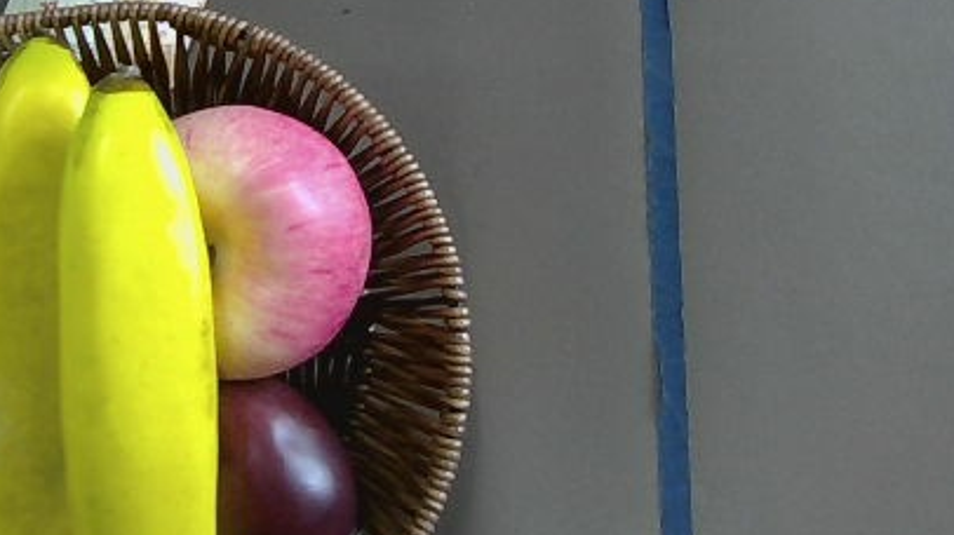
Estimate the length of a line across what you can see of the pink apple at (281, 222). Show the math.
Physical span ≈ 7.5 cm
Edge pixels: (262, 108), (305, 358)
Span in pixels = √((305 − 262)² + (358 − 108)²) = 254 px
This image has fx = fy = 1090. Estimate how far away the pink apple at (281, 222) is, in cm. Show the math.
Distance = focal length × physical span ÷ span in pixels = 1090 × 7.5 ÷ 254 = 32.2 cm
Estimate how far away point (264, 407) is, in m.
0.333
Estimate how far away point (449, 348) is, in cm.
33.8
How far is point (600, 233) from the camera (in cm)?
37.6
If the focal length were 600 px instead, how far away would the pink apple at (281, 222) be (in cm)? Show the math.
Distance = focal length × physical span ÷ span in pixels = 600 × 7.5 ÷ 254 = 17.7 cm
